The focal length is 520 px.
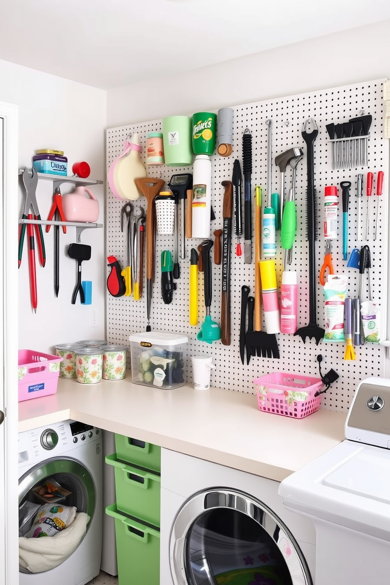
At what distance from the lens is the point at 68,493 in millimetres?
2382

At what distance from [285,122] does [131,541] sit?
1.92m

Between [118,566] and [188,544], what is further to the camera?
[118,566]

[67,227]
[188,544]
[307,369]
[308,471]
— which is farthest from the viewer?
[67,227]

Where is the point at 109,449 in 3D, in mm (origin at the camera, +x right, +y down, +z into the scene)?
(-409, 750, 2486)

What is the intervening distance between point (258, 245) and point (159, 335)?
0.68 metres

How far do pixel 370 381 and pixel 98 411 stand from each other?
1.06 m

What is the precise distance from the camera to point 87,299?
2.83 m

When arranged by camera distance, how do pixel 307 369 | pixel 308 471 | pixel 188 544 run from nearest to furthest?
pixel 308 471 → pixel 188 544 → pixel 307 369

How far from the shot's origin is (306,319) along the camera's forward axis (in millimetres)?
2168

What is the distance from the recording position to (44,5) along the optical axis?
1.85m

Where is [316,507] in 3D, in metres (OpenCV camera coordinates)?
(0.31, 0.54, 1.31)

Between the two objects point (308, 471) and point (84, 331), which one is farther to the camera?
point (84, 331)

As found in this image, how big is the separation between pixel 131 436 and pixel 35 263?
3.54ft

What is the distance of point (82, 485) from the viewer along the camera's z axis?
237 centimetres

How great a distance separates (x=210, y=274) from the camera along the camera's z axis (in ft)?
8.06

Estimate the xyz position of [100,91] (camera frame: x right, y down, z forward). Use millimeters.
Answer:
(-529, -1127, 2892)

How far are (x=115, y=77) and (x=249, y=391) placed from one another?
1.73m

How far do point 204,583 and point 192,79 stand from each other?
2.19 metres

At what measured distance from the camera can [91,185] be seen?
9.39 feet

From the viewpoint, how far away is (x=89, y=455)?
2392 millimetres

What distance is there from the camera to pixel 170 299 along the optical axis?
2.61 m

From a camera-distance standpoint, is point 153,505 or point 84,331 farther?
point 84,331
